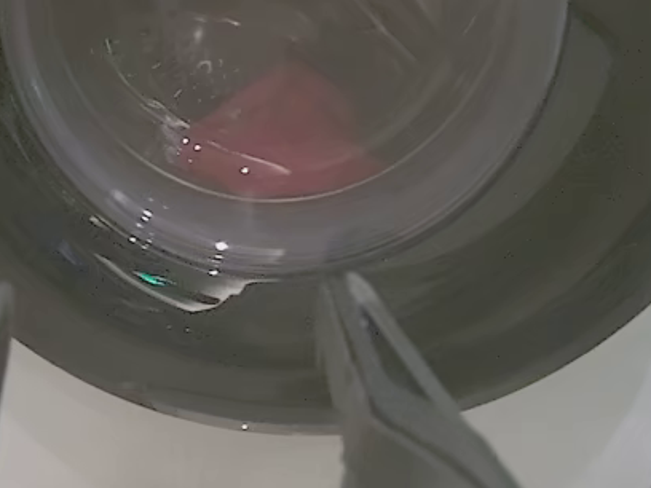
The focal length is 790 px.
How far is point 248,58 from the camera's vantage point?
1.482 ft

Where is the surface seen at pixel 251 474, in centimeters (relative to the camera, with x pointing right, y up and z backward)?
(-5.7, -17.2, -59.4)

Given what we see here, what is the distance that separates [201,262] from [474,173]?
6.83 inches

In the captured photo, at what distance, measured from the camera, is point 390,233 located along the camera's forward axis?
49.0 cm

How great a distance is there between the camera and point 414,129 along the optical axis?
0.46m

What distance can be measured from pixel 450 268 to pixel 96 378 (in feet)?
0.77

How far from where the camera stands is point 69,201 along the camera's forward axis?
18.56 inches

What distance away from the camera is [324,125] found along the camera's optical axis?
0.47m

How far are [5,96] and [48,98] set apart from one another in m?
0.03

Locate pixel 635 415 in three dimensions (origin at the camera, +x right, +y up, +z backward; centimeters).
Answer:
(19.8, -11.1, -55.6)

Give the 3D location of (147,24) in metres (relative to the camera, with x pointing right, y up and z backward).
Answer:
(-0.102, 0.128, -0.439)

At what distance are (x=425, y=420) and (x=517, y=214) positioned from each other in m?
0.38

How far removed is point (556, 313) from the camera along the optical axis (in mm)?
465

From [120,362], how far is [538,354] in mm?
252

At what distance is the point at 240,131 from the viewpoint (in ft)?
1.56

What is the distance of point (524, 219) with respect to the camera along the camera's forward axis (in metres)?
0.45

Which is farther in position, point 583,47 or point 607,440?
point 607,440

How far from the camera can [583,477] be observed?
1.923ft

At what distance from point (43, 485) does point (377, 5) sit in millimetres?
449
